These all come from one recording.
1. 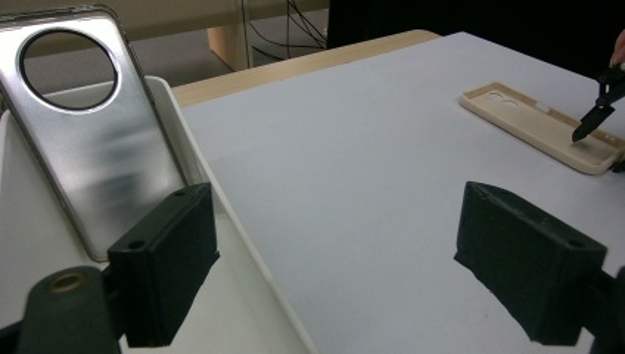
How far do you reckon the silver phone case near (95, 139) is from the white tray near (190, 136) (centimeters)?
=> 8.7 cm
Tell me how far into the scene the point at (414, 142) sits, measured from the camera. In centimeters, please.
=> 35.1 cm
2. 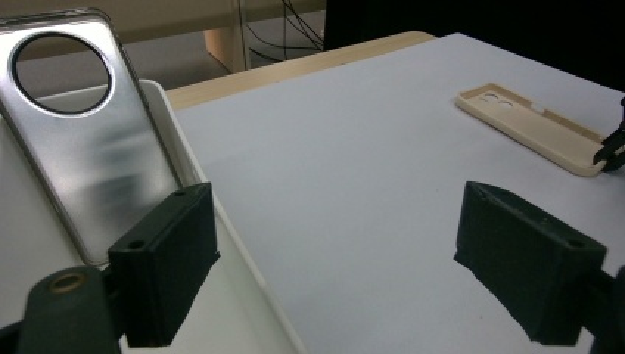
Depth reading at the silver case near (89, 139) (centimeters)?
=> 21.9 cm
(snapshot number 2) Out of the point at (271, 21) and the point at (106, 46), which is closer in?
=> the point at (106, 46)
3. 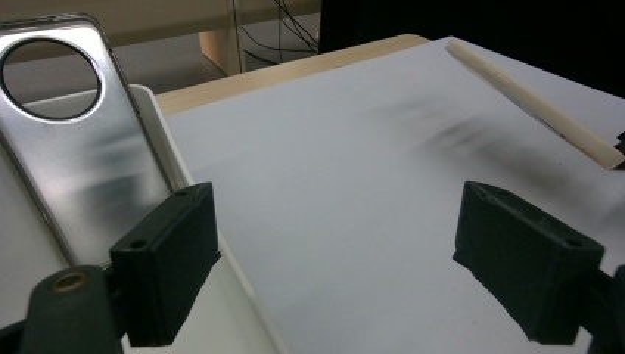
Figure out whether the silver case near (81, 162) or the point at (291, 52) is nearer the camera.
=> the silver case near (81, 162)
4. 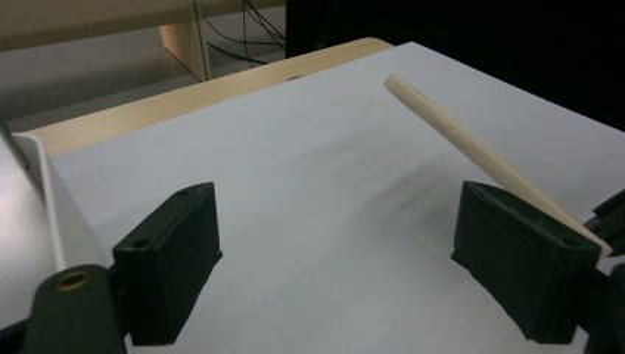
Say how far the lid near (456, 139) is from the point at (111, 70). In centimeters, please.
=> 209.3 cm
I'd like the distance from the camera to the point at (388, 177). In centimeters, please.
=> 33.0 cm
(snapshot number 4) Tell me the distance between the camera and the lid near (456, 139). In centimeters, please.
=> 20.1 cm
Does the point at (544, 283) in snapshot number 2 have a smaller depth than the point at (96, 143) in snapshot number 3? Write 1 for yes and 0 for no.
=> 1
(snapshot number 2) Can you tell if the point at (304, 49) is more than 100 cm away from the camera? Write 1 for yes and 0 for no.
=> 1
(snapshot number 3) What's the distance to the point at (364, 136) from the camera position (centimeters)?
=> 36.4 cm
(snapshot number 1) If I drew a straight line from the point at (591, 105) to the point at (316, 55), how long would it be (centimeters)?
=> 40.5 cm
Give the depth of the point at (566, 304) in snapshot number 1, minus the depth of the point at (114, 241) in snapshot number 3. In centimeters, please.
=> -16.3 cm
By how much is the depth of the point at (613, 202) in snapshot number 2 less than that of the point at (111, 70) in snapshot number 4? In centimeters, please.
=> 149.8 cm
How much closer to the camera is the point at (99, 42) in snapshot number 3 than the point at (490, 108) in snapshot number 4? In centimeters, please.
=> 21.8 cm
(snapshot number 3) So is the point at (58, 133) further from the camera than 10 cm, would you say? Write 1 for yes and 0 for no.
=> 1
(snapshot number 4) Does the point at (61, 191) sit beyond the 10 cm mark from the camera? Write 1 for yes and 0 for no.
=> 1
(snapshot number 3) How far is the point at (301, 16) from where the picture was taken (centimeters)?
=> 189.1 cm
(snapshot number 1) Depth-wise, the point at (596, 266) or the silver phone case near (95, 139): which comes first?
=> the point at (596, 266)
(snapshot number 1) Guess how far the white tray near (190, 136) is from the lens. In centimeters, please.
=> 18.6 cm
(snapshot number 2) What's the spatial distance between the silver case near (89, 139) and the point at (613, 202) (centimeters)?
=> 44.4 cm
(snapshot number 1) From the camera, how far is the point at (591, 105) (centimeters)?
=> 41.4 cm
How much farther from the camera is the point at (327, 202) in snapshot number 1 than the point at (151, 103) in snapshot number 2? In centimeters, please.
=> 4.1 cm
